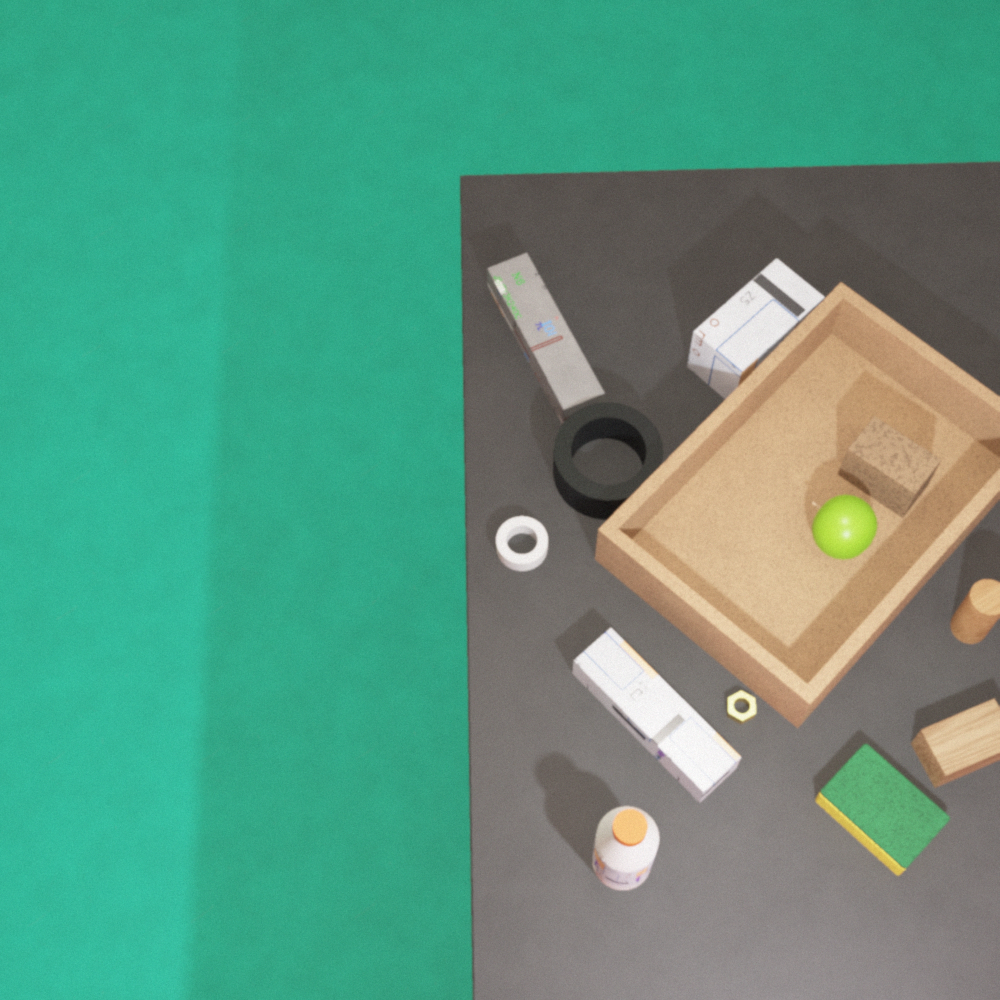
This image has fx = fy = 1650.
In this image, the depth of the bottle at x=625, y=848 is roughly 142 cm.
From the viewpoint of this photo, the point at x=962, y=442 is 171 cm away.
As far as I can tell, the box at x=750, y=327 is 169 cm from the camera.
The point at x=983, y=420 has a depth from the camera of 167 cm.
From where the picture was taken, the point at x=777, y=306 is about 170 cm away.
The camera is separated from the point at x=748, y=318 by 169 cm.
The point at x=658, y=244 and the point at x=725, y=625 differ in depth, and the closer of them is the point at x=725, y=625.
